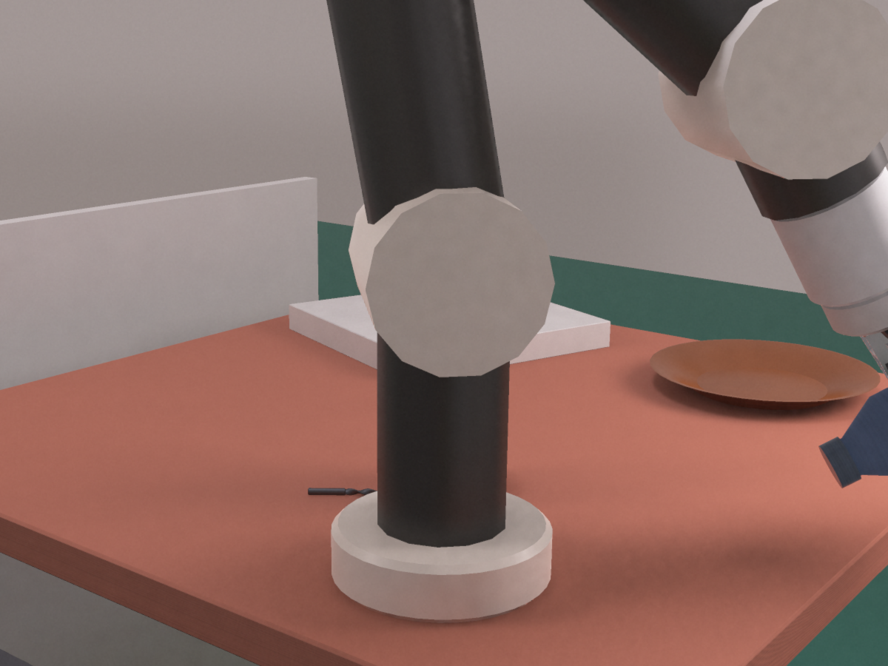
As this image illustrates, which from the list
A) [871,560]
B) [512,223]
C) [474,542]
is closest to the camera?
[512,223]

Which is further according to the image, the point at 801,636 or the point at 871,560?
the point at 871,560

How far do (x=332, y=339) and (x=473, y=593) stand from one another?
1.928ft

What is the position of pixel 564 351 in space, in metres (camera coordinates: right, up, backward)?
(0.118, -0.018, -1.258)

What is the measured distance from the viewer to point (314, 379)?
45.91 inches

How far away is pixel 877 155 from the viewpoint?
0.719m

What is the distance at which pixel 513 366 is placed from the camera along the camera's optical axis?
121.7 cm

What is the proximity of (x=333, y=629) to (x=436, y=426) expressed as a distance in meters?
0.125

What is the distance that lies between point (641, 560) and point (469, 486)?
14.4 cm

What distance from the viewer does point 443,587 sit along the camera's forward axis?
2.312ft

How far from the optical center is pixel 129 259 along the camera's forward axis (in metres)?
1.395

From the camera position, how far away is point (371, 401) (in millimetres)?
1106

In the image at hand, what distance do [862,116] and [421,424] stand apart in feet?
0.952

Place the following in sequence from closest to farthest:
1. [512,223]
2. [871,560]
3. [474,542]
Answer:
1. [512,223]
2. [474,542]
3. [871,560]

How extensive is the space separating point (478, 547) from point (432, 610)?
0.151 feet

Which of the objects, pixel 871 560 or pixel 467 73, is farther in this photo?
pixel 871 560

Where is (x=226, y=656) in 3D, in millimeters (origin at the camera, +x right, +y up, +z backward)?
(-276, -409, -1623)

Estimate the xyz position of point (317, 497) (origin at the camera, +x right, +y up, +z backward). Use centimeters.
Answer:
(-8.8, -11.5, -89.1)

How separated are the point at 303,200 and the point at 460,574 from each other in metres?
0.964

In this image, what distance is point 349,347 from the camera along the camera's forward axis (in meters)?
1.238

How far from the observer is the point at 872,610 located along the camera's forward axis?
262.8cm

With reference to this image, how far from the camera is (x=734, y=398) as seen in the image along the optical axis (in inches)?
42.39

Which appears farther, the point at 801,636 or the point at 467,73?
the point at 801,636
